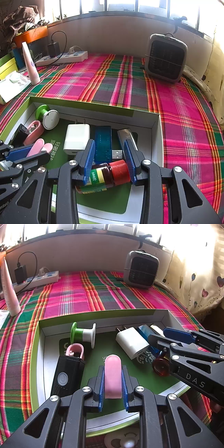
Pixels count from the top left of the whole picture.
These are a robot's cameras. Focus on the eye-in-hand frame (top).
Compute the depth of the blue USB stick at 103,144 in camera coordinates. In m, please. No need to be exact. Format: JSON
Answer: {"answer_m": 0.13}
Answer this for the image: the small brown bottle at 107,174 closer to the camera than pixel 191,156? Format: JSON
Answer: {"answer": true}
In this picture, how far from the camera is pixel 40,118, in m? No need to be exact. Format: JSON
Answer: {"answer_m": 0.15}
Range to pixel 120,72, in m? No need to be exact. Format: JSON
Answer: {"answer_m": 0.30}
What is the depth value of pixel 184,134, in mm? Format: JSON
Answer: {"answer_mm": 156}
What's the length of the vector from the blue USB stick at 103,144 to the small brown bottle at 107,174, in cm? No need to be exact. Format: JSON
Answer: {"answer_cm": 4}
